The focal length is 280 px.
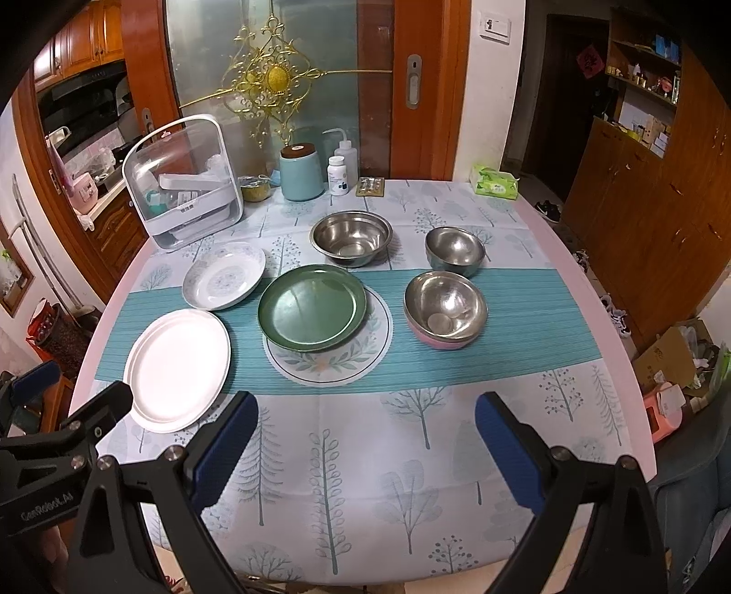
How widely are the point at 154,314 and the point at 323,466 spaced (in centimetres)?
44.3

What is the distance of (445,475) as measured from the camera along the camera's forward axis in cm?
29.0

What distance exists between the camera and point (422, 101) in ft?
1.860

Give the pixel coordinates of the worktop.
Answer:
(365, 457)

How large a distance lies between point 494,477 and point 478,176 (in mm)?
737

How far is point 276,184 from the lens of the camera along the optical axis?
28.22 inches

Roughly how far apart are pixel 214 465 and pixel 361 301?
37.2 cm

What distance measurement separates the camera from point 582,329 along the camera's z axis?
414 millimetres

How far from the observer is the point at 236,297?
426 millimetres

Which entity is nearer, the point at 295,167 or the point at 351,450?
the point at 351,450

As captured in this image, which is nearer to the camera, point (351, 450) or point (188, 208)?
point (351, 450)

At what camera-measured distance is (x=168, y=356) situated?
1.266 ft

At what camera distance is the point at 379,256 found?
0.526 metres

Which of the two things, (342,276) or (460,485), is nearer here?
(460,485)

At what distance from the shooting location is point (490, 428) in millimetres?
99

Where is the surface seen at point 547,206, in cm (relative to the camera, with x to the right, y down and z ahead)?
(161.2, -96.4, 197.7)

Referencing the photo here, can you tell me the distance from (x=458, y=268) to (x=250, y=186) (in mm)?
575

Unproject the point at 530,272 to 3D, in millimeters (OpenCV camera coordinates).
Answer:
(338, -87, 503)
